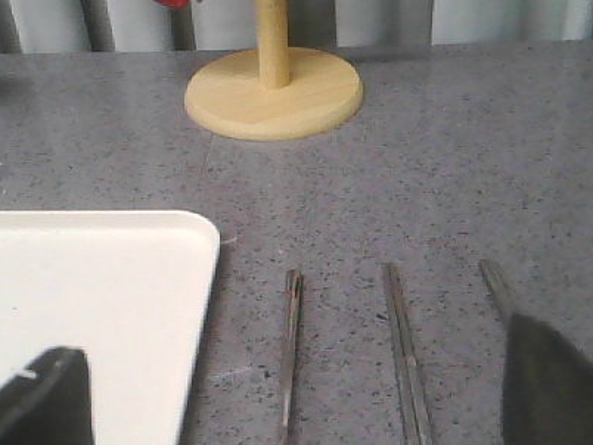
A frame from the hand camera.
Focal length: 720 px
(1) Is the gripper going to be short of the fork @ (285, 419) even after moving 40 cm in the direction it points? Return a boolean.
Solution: false
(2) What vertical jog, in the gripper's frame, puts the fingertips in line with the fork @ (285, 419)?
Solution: down: 14.7 cm
